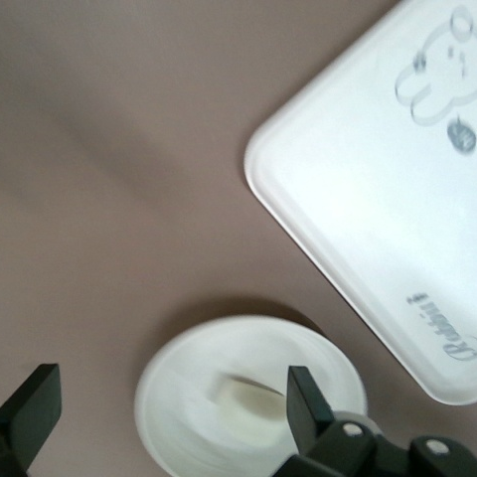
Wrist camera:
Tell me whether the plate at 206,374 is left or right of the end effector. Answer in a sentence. To reach the plate at 206,374, the hand has to go right.
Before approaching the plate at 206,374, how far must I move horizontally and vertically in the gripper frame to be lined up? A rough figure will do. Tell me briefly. It's 2 centimetres right and 7 centimetres down.
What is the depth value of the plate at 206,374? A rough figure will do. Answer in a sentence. In camera coordinates, the plate at 206,374 has a depth of 34 centimetres.
